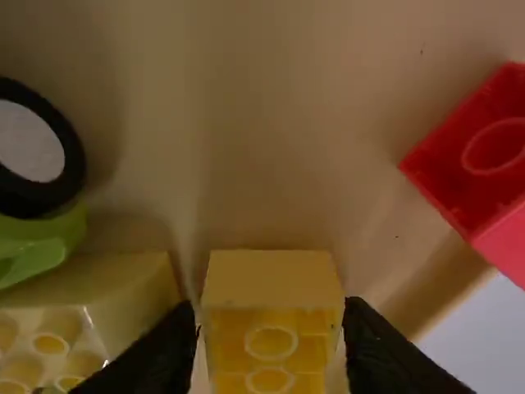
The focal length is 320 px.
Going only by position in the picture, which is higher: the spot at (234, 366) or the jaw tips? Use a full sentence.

In the picture, the jaw tips appear higher than the spot at (234, 366).

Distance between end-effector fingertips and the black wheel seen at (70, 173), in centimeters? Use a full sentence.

The black wheel seen at (70, 173) lies roughly 6.5 centimeters from the fingertips.

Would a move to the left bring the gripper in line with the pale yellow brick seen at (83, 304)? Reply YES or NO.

YES

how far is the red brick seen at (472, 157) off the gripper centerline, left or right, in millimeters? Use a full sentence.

The left/right displacement of the red brick seen at (472, 157) relative to the tool tip is 37 millimeters right.

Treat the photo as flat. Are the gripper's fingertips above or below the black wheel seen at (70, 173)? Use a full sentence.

The gripper's fingertips appear below the black wheel seen at (70, 173) in the photo.

